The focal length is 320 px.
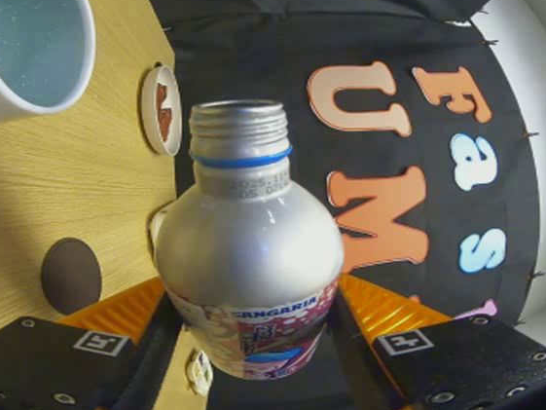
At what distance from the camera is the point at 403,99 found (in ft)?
2.559

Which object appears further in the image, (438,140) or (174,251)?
(438,140)

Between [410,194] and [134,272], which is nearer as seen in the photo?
[134,272]

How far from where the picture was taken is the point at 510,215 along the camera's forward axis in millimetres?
812

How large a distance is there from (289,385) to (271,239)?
0.863 m

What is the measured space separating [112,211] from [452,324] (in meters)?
0.344

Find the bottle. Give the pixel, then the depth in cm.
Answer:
(248, 246), 9.1 cm

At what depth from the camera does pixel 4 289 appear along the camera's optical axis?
0.130 meters

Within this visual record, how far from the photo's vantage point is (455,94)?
2.598ft

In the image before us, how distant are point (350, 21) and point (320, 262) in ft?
2.908

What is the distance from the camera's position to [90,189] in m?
0.271

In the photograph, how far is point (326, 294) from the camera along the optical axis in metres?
0.109

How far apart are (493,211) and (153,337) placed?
3.318 ft

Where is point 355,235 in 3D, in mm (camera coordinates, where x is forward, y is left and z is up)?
(790, -210, -92)

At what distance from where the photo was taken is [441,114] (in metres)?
0.790

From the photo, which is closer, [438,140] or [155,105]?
[155,105]

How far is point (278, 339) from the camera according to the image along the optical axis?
10.9 centimetres

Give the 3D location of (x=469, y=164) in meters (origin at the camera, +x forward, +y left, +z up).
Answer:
(0.799, -0.578, 0.113)
